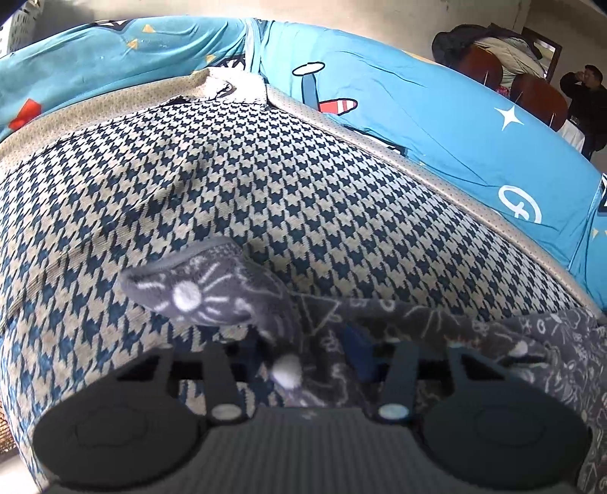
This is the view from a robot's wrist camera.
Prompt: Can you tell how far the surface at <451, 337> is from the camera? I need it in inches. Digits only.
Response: 5.6

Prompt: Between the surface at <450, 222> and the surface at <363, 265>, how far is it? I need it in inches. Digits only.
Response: 5.8

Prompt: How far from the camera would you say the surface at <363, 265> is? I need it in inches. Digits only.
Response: 8.9

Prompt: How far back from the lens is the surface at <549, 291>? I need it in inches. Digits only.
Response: 10.1

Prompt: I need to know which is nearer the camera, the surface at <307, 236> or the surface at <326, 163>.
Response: surface at <307, 236>

